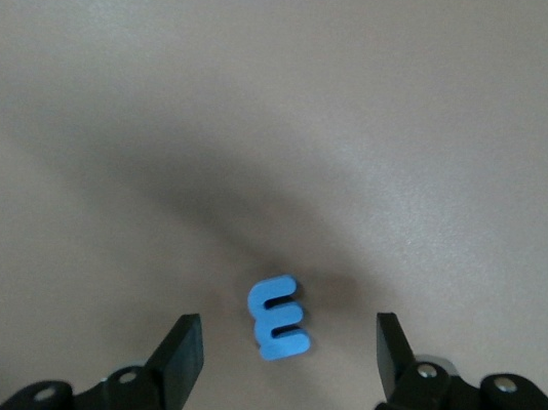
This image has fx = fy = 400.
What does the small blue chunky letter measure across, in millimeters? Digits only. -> 22
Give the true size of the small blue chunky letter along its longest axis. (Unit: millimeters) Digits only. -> 36
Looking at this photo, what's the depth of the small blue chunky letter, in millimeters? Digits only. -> 183
